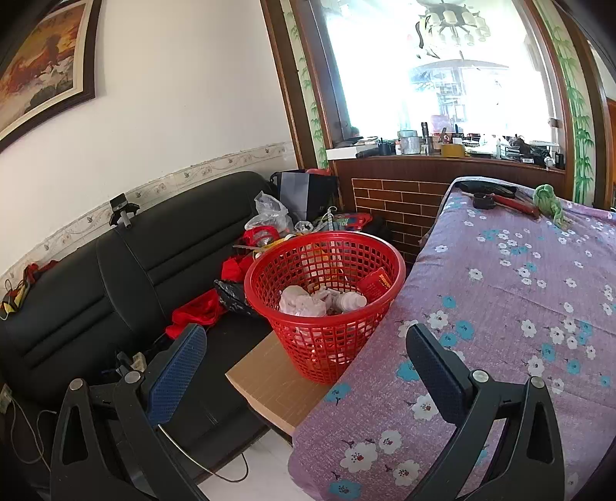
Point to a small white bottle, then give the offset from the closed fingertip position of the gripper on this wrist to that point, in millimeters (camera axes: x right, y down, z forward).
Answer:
(349, 300), offset (58, 25, 183)

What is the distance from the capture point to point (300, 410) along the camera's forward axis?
0.979 feet

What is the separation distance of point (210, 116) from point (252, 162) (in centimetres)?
41.7

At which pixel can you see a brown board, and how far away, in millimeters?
(270, 380), 355 millimeters

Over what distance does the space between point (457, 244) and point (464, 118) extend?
86.5cm

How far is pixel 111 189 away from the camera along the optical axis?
2.772ft

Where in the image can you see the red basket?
[325, 305]

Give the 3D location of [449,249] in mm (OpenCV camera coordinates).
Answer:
(230, -12, 332)

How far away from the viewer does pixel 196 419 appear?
1.624ft

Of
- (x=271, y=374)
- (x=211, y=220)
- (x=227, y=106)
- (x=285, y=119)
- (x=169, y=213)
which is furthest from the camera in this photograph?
(x=285, y=119)

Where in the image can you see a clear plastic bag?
(270, 217)

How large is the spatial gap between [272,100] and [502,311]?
1.713 m

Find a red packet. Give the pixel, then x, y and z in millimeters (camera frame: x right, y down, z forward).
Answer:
(375,284), at (95, 39, 313)

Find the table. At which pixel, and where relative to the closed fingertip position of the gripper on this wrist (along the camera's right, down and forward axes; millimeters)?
(501,308), offset (226, 26, 70)

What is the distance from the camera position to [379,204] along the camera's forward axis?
113.3 cm

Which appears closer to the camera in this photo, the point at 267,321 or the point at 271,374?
the point at 271,374

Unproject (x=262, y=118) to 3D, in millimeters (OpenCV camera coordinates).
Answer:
(-294, -931, 1387)

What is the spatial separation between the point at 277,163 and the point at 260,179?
374 mm

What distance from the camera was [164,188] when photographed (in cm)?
105.3

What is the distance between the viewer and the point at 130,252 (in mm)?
789

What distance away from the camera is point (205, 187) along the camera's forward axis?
1107mm

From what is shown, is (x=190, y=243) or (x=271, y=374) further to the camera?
(x=190, y=243)

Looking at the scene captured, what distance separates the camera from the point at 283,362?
382 millimetres
